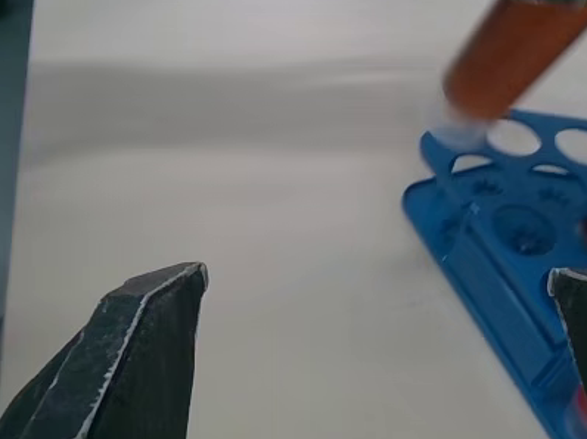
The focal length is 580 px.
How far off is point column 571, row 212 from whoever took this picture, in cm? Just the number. 25.4
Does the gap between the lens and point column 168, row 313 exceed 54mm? Yes
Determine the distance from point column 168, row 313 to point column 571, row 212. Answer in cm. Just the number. 22.4
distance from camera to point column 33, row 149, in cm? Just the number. 31.4
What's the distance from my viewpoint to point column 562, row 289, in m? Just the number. 0.098
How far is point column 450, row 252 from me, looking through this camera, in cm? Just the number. 25.5
